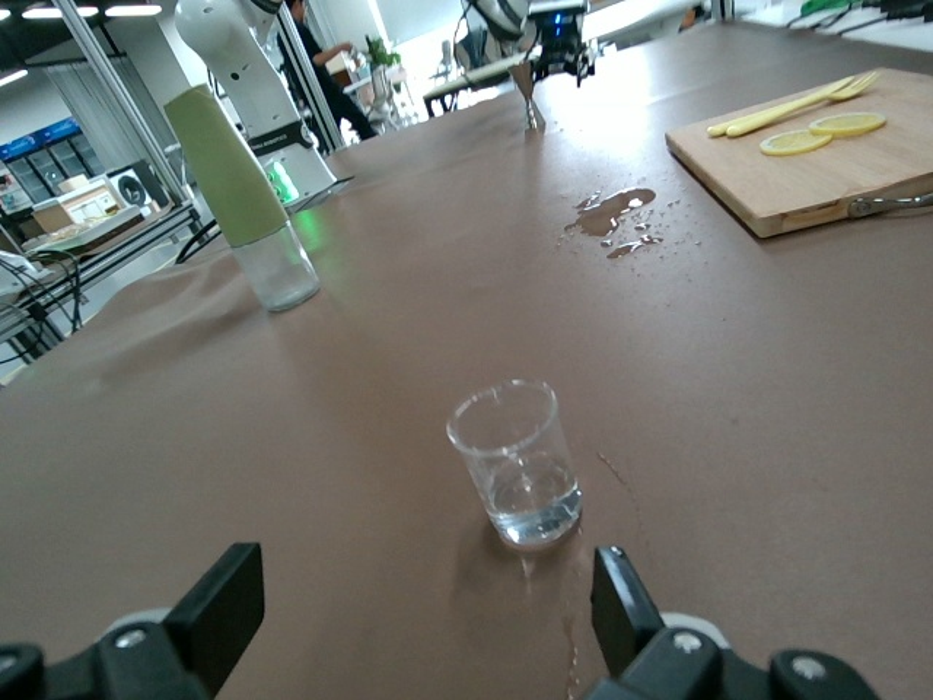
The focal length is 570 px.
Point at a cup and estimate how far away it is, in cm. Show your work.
Location: (519, 423)
Edge pixels: (477, 486), (564, 443)
Size in pixels = sqrt((564 - 477)^2 + (486 - 443)^2) = 97 px
Physical size ≈ 4.2 cm
Distance from the camera = focal length * physical size / size in pixels = 570 * 4.2 / 97 = 24.7 cm
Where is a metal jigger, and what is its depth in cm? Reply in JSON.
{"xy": [519, 72], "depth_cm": 95.8}
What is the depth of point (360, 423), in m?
0.387
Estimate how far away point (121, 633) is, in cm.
10.2
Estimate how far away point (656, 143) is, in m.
0.719
